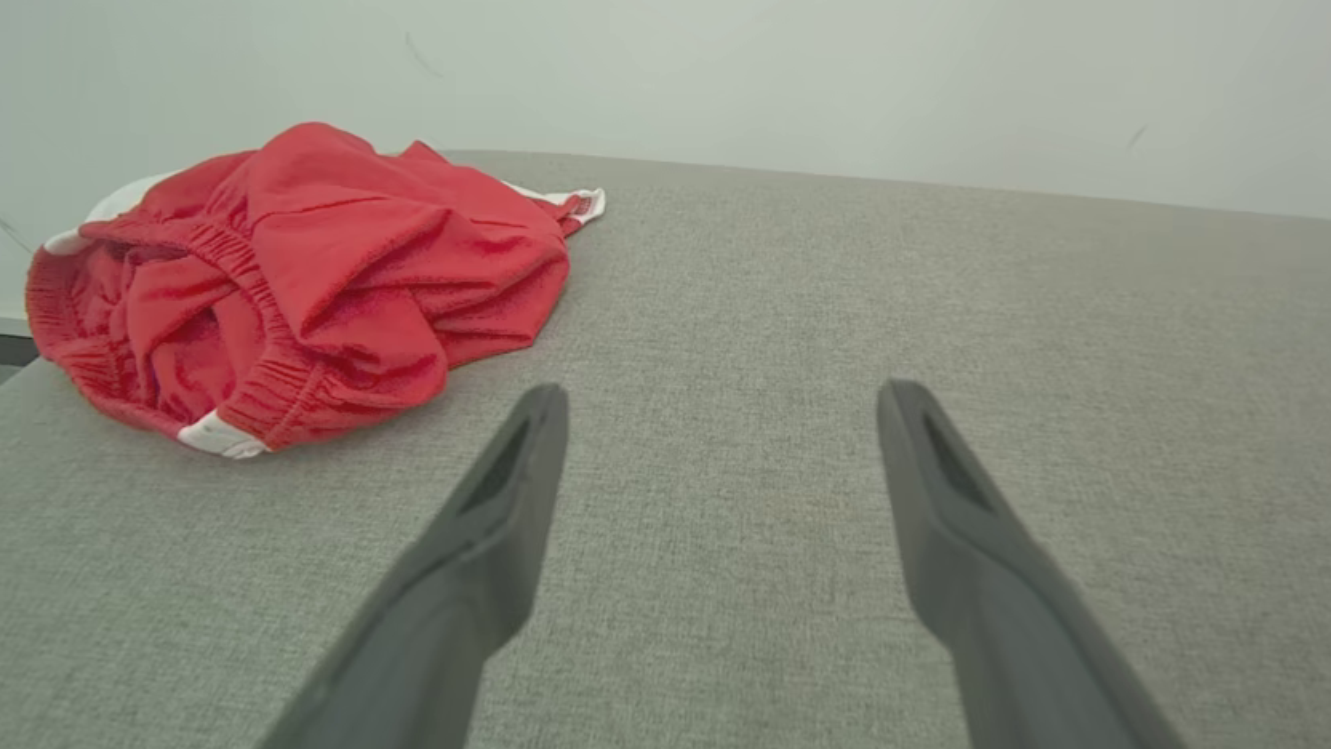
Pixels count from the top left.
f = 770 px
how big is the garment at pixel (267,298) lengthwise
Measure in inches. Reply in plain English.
At full length, the garment at pixel (267,298) measures close to 8.6 in.
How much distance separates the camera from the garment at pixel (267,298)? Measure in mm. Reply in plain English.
Looking through the camera, the garment at pixel (267,298) is about 265 mm away.
